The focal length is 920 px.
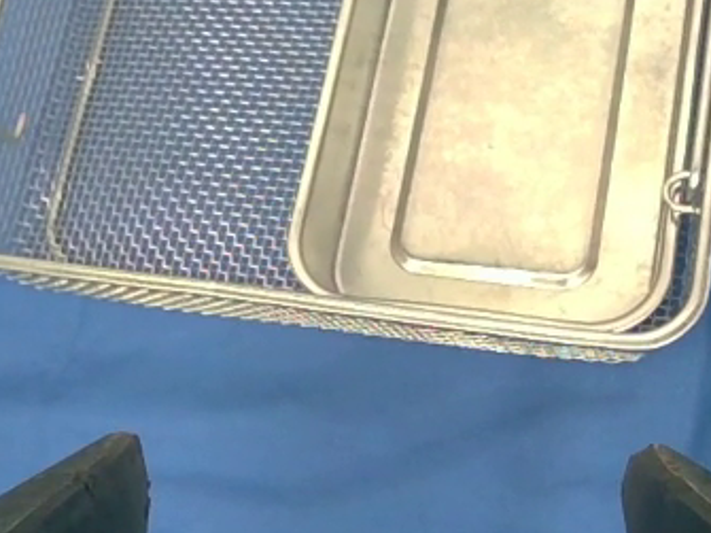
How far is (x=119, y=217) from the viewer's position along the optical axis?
482 millimetres

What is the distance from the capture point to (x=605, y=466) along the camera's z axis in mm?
377

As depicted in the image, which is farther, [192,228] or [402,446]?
[192,228]

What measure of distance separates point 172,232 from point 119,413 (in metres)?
0.094

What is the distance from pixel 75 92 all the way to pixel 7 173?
0.213 ft

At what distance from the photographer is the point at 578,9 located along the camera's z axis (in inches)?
17.76

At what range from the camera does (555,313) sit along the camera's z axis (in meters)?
0.402

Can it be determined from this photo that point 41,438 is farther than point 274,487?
Yes

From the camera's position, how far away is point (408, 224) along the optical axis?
0.435 meters

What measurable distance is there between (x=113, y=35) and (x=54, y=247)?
124mm

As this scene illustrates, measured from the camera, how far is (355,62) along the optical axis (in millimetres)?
448

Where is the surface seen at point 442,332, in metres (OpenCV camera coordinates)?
(0.038, 0.029, 0.399)

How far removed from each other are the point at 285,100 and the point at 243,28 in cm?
5.2

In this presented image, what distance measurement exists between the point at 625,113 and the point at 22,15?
0.300 m

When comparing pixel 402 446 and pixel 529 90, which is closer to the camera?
pixel 402 446

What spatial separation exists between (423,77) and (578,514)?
222 millimetres

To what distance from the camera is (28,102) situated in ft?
1.603

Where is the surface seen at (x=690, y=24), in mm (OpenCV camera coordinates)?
(155, -111, 426)

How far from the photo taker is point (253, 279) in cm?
45.2

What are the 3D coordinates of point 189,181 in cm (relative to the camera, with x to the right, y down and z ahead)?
(-8.4, -4.2, 47.9)

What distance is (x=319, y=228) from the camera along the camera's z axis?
1.368 feet
